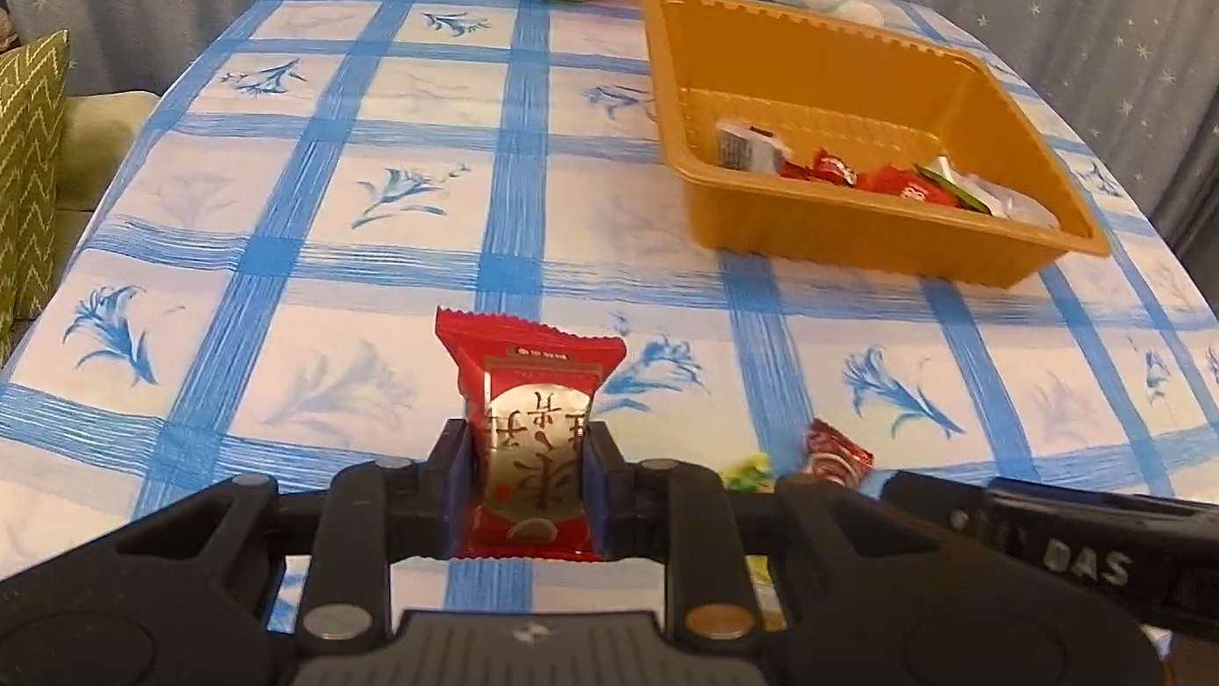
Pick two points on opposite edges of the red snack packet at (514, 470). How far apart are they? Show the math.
Real size ≈ 5.8 cm
Edges: (504, 555), (532, 322)
Apparent size = sqrt((532 - 504)^2 + (555 - 322)^2) = 235 px
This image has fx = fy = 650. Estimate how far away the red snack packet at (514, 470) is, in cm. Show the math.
Distance from the camera = focal length * real size / apparent size = 650 * 5.8 / 235 = 16.0 cm
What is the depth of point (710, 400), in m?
0.25
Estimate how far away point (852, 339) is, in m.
0.28
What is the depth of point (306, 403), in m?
0.24
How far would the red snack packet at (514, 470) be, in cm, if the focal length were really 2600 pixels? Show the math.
Distance from the camera = focal length * real size / apparent size = 2600 * 5.8 / 235 = 64.2 cm
